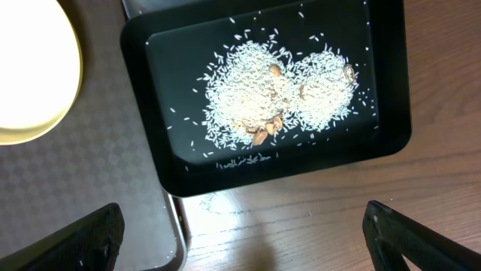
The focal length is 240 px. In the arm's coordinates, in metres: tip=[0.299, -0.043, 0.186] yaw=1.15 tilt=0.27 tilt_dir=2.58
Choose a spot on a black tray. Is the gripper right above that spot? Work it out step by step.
Black tray: pixel (173, 68)
Spot straight below the gripper: (232, 137)
Gap right in the picture ≈ -0.067 m
Gap up in the picture ≈ 0.079 m
Picture right, in the arm's axes = (cos(yaw), sin(yaw)) = (cos(1.15), sin(1.15)) = (0.408, 0.913)
Picture up, in the arm's axes = (-sin(yaw), cos(yaw)) = (-0.913, 0.408)
Move = gap right · picture right + gap up · picture up = -0.067 · (0.408, 0.913) + 0.079 · (-0.913, 0.408) = (-0.099, -0.029) m
Goal = tip + move = (0.299, -0.043) + (-0.099, -0.029) = (0.200, -0.072) m
Length of the move = √((-0.099)² + (-0.029)²) = 0.103 m
Lined up (within 0.02 m)? 0.103 ≥ 0.02, so no
